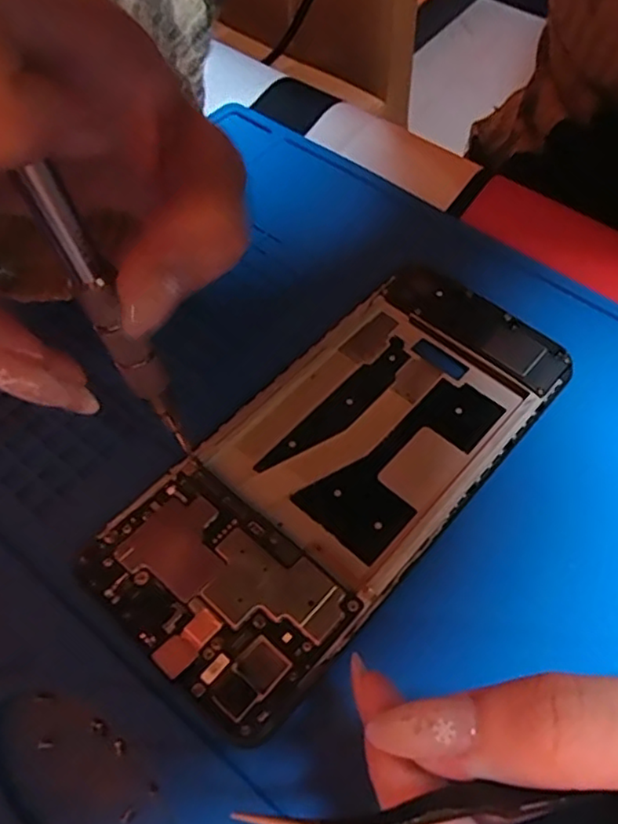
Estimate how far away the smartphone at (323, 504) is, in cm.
18.8
